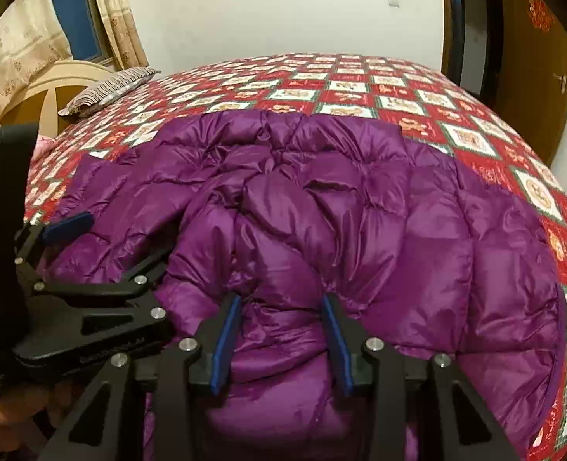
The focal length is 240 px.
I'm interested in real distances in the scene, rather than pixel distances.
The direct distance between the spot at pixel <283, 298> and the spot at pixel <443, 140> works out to 11.3 in.
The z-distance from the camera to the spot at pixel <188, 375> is 2.4 in.
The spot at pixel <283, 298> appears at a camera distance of 4.1 in.
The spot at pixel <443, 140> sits 9.4 in from the camera.
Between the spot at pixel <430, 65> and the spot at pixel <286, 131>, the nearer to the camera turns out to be the spot at pixel <286, 131>.
